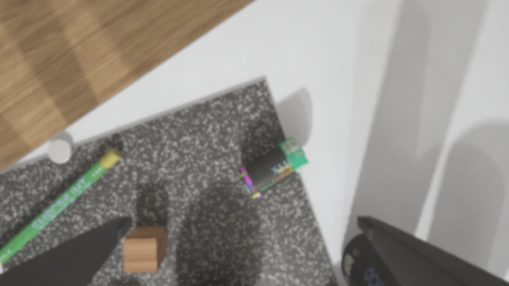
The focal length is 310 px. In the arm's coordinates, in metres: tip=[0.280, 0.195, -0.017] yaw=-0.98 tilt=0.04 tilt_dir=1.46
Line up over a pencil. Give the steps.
Pencil: pixel (54, 209)
Spot straight below the gripper: (248, 183)
Offset right in the picture ≈ -0.157 m
Offset up in the picture ≈ -0.024 m
Picture right, in the arm's axes = (cos(yaw), sin(yaw)) = (cos(-0.98), sin(-0.98)) = (0.557, -0.830)
Picture up, in the arm's axes = (-sin(yaw), cos(yaw)) = (0.830, 0.557)
Move = offset right · picture right + offset up · picture up = -0.157 · (0.557, -0.830) + (-0.024) · (0.830, 0.557) = (-0.107, 0.117) m
Target = tip + move = (0.280, 0.195) + (-0.107, 0.117) = (0.173, 0.312) m
Length of the move = √((-0.107)² + 0.117²) = 0.159 m
Lined up to begin with (within 0.02 m)? 0.159 ≥ 0.02, so no
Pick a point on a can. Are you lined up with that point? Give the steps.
Can: pixel (373, 282)
Spot straight below the gripper: (248, 183)
Offset right in the picture ≈ 0.079 m
Offset up in the picture ≈ -0.053 m
Picture right, in the arm's axes = (cos(yaw), sin(yaw)) = (cos(-0.98), sin(-0.98)) = (0.557, -0.830)
Picture up, in the arm's axes = (-sin(yaw), cos(yaw)) = (0.830, 0.557)
Move = offset right · picture right + offset up · picture up = 0.079 · (0.557, -0.830) + (-0.053) · (0.830, 0.557) = (0.000, -0.095) m
Target = tip + move = (0.280, 0.195) + (0.000, -0.095) = (0.280, 0.100) m
Length of the move = √(0.000² + (-0.095)²) = 0.095 m
Lined up (within 0.02 m)? 0.095 ≥ 0.02, so no
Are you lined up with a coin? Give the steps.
Coin: pixel (59, 150)
Spot straight below the gripper: (248, 183)
Offset right in the picture ≈ -0.158 m
Offset up in the picture ≈ 0.022 m
Picture right, in the arm's axes = (cos(yaw), sin(yaw)) = (cos(-0.98), sin(-0.98)) = (0.557, -0.830)
Picture up, in the arm's axes = (-sin(yaw), cos(yaw)) = (0.830, 0.557)
Move = offset right · picture right + offset up · picture up = -0.158 · (0.557, -0.830) + 0.022 · (0.830, 0.557) = (-0.070, 0.143) m
Target = tip + move = (0.280, 0.195) + (-0.070, 0.143) = (0.210, 0.338) m
Length of the move = √((-0.070)² + 0.143²) = 0.159 m
Lined up (within 0.02 m)? 0.159 ≥ 0.02, so no
